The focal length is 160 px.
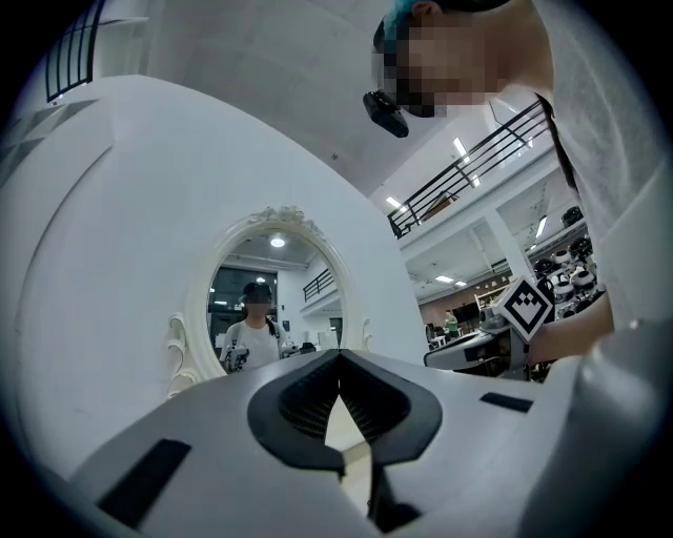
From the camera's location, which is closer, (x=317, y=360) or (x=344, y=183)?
(x=317, y=360)

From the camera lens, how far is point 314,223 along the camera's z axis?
0.621 meters

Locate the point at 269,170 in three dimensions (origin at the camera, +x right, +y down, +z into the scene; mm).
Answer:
(-330, -494, 685)

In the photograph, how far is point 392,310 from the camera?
765 mm

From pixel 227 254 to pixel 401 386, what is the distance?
1.688 ft

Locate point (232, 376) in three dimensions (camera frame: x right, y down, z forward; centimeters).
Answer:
(-5.3, 5.5, 6.4)

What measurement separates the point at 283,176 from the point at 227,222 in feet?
1.433

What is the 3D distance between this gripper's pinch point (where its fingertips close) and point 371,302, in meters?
0.593

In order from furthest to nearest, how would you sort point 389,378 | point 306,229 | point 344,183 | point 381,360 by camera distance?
point 344,183, point 306,229, point 381,360, point 389,378

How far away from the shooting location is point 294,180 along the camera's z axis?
2.509ft

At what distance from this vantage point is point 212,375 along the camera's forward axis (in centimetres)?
26.2

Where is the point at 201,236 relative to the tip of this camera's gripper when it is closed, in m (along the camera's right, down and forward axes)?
(-0.408, -0.150, 0.274)

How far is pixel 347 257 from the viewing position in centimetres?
70.8

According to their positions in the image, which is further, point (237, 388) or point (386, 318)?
point (386, 318)

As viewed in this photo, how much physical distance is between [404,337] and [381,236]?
0.674 meters

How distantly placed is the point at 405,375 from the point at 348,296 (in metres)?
0.542

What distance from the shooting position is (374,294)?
0.715 m

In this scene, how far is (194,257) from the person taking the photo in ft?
1.146

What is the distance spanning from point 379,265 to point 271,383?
858mm

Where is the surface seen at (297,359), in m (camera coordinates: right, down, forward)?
(-0.024, 0.057, 0.090)

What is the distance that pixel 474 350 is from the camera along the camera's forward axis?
150mm

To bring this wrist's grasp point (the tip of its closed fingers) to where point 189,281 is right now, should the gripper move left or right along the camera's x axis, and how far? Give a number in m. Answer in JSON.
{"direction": "left", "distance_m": 0.377}

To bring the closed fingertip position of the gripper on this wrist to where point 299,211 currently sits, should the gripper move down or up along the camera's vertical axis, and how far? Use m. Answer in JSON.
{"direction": "up", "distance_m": 0.279}

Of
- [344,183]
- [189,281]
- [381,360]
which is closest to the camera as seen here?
[381,360]

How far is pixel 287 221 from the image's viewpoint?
566 millimetres

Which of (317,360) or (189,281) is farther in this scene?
(189,281)

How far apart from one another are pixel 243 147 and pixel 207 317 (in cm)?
85.9
